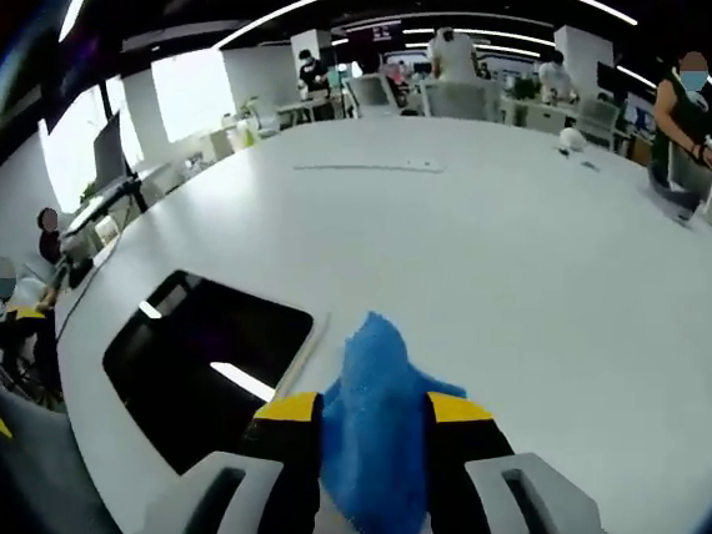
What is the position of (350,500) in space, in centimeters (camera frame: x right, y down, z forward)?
(-0.3, 8.9, 7.1)

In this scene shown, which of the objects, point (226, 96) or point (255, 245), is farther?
point (226, 96)

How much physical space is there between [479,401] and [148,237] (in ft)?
1.920

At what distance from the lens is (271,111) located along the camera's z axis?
301.2 cm

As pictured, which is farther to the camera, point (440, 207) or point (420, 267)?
point (440, 207)

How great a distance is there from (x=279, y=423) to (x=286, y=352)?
100 mm

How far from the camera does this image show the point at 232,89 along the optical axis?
3.998 m

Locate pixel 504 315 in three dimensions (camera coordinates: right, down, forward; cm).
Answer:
(11.0, 3.5, 17.2)

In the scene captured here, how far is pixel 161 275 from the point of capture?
0.288m

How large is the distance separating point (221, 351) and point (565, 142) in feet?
2.886

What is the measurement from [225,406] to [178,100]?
540.3cm

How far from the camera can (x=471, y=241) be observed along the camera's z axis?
0.243 m

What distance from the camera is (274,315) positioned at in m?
0.199

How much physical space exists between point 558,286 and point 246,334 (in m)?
0.265

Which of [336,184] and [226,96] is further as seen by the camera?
[226,96]

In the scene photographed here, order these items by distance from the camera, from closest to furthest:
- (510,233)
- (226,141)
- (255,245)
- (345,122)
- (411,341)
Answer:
(411,341) → (510,233) → (255,245) → (345,122) → (226,141)

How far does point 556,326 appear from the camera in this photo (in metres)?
0.154

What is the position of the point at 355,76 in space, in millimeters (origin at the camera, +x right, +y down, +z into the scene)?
(-14, -1570, 1757)

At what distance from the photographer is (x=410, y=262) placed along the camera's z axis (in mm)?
232

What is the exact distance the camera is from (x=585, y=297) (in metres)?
0.165

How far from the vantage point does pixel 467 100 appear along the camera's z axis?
1.297m

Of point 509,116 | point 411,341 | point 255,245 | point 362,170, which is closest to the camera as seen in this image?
point 411,341

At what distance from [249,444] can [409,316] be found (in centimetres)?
14.7
